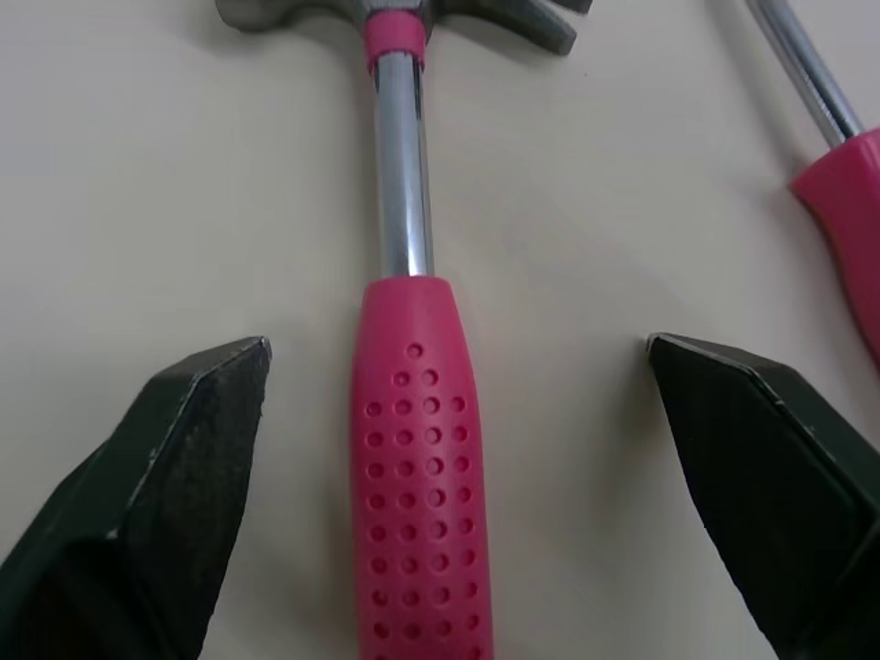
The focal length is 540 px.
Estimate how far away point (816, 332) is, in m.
0.102
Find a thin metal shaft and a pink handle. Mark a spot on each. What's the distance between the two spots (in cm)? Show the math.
Thin metal shaft: pixel (835, 117), depth ≈ 10.8 cm
Pink handle: pixel (417, 447), depth ≈ 8.1 cm
Difference across the image ≈ 10.3 cm
Depth difference = 10.8 - 8.1 = 2.7 cm
Distance = √(difference across the image² + depth difference²) = √(10.3² + 2.7²) = 10.6 cm
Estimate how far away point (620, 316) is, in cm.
10.2
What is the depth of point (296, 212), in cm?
10.8
